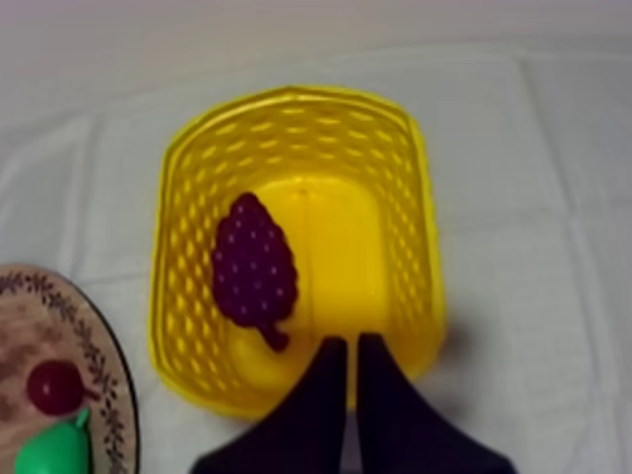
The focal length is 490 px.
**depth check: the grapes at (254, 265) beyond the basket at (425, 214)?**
Yes

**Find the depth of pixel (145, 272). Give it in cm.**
~41.3 cm

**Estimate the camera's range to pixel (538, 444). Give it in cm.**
~33.2 cm

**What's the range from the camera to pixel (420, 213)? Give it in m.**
~0.314 m

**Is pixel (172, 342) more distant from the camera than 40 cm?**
No

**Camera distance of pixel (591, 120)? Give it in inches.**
~17.0 in

